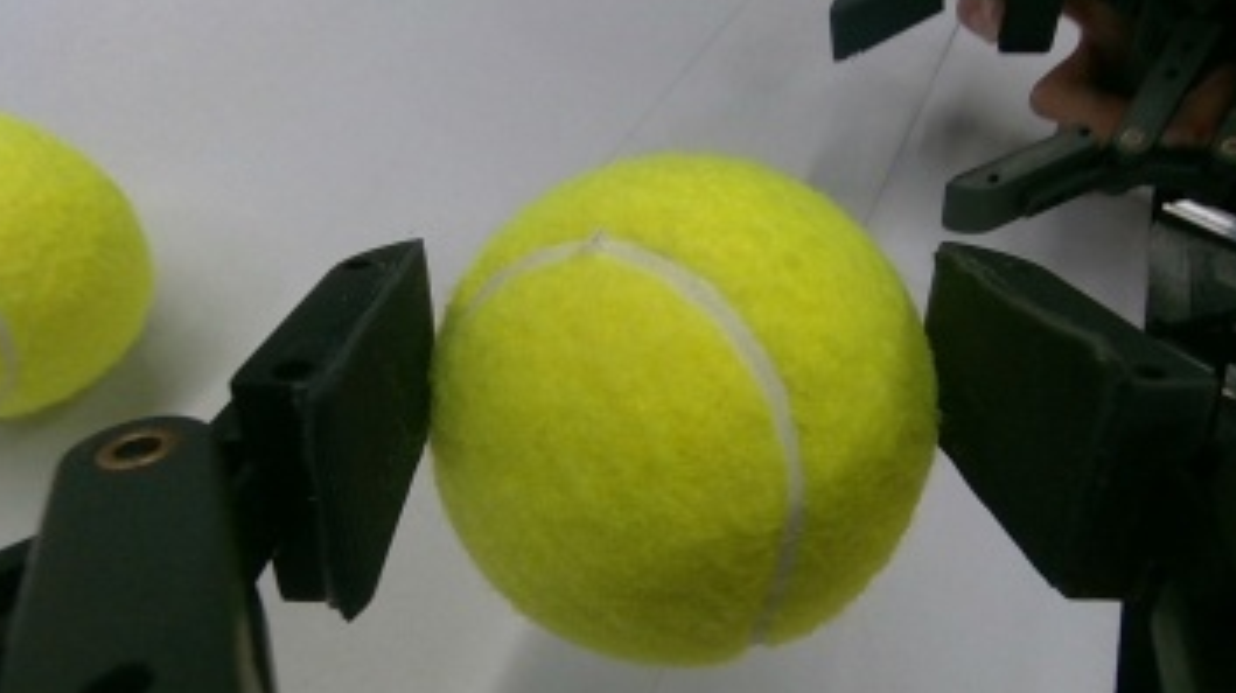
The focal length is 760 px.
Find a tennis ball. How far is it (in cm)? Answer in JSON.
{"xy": [684, 372], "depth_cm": 8.5}
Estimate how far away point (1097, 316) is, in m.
0.084
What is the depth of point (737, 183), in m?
0.096
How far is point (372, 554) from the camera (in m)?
0.088
